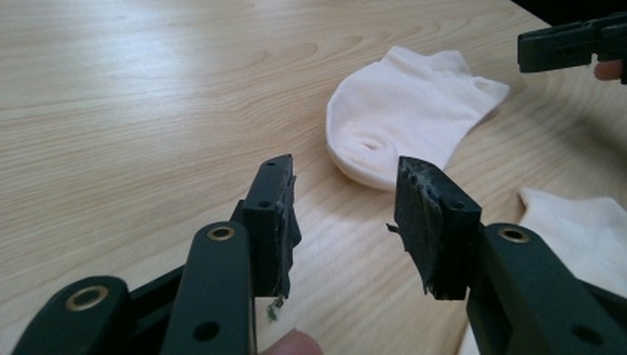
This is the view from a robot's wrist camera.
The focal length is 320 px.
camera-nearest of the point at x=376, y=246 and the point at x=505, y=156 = The point at x=376, y=246
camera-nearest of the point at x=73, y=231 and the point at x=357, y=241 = The point at x=73, y=231
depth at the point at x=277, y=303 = 12.3 centimetres
